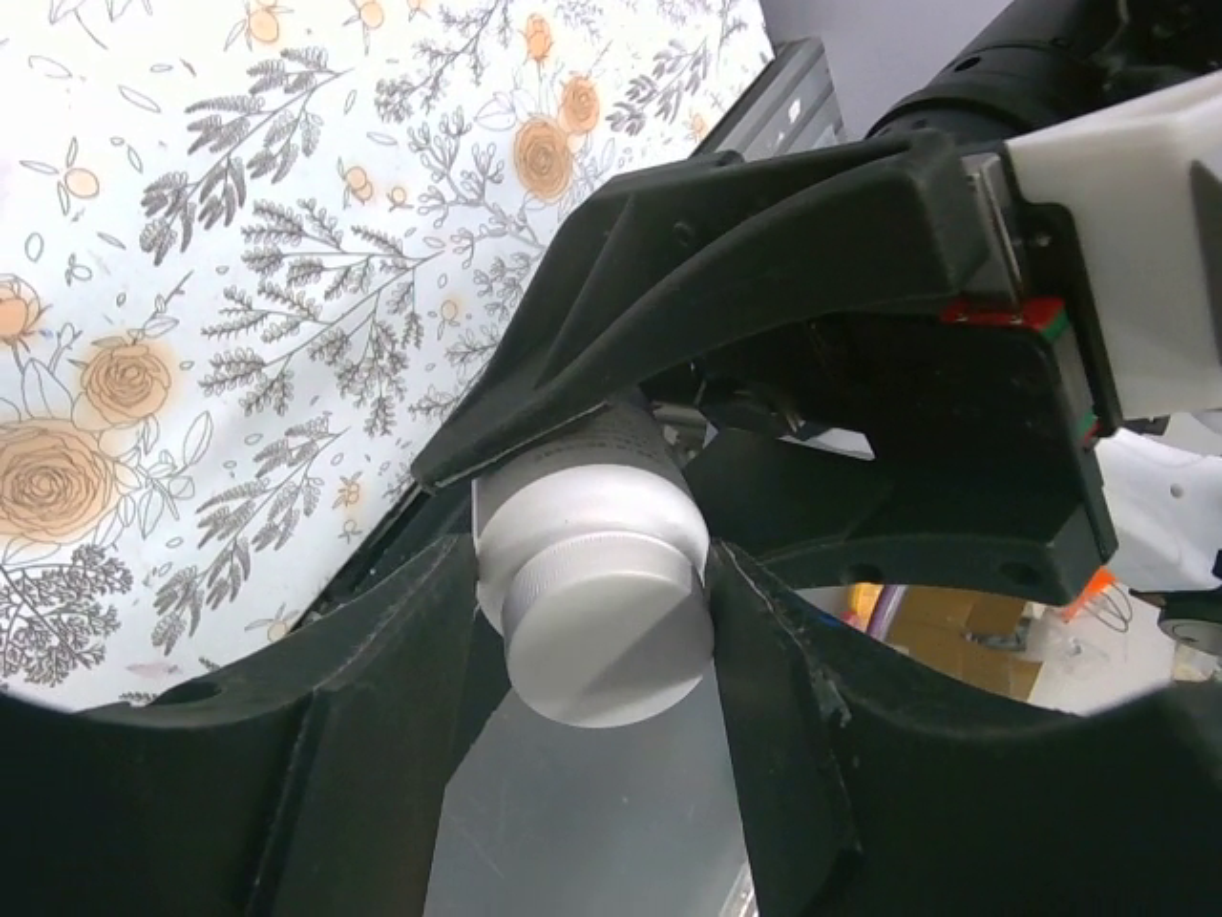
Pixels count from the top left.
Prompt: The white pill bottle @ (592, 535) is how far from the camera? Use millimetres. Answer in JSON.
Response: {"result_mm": 135}

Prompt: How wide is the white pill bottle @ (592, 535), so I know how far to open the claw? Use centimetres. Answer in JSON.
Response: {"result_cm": 4.6}

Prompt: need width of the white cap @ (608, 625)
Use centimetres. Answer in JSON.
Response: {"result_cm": 3.6}

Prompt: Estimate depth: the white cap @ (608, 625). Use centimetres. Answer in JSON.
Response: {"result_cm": 13.2}

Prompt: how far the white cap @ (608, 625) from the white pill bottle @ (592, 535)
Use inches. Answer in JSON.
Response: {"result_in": 0.6}

